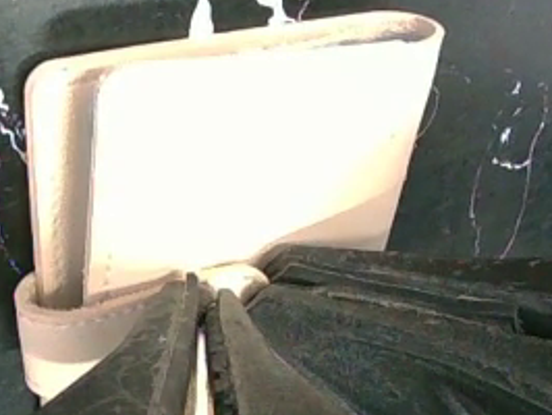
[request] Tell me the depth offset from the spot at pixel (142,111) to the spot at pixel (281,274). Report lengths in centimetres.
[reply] 2.6
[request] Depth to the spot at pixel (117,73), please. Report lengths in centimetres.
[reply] 12.2
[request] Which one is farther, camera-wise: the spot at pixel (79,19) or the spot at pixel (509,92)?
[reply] spot at pixel (509,92)
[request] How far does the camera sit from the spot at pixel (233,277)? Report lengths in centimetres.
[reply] 15.2
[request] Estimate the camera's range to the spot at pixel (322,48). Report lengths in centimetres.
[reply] 14.3
